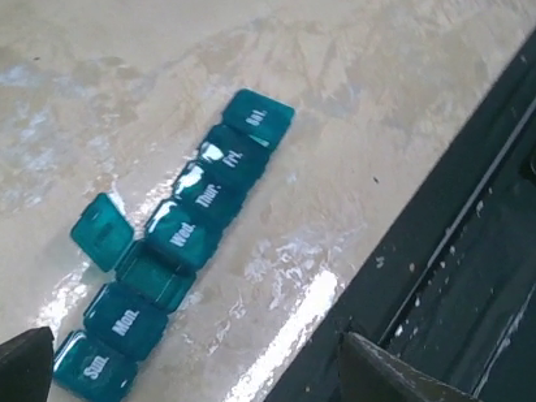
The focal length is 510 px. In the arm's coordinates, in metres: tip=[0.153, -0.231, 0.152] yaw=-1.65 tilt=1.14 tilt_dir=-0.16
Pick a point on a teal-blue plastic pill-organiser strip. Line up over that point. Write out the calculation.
Teal-blue plastic pill-organiser strip: at (156, 266)
Going straight down, the gripper lands at: (158, 371)
Error right in the image ≈ -0.004 m
Error up in the image ≈ 0.055 m
Image right, in the arm's axes = (cos(yaw), sin(yaw)) = (cos(-1.65), sin(-1.65)) = (-0.079, -0.997)
Image up, in the arm's axes = (-sin(yaw), cos(yaw)) = (0.997, -0.079)
Move = error right × image right + error up × image up = -0.004 × (-0.079, -0.997) + 0.055 × (0.997, -0.079) = (0.055, 0.000) m
New position = tip + move = (0.153, -0.231) + (0.055, 0.000) = (0.208, -0.231) m
Length of the move = √(0.055² + 0.000²) = 0.055 m
Already lined up (within 0.02 m)? 0.055 ≥ 0.02, so no
